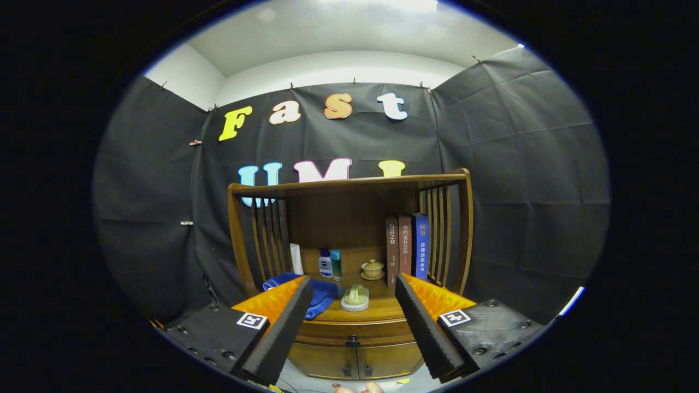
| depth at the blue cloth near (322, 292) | 42.9 centimeters |
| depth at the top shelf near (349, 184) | 36.0 centimeters |
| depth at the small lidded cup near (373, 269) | 58.0 centimeters |
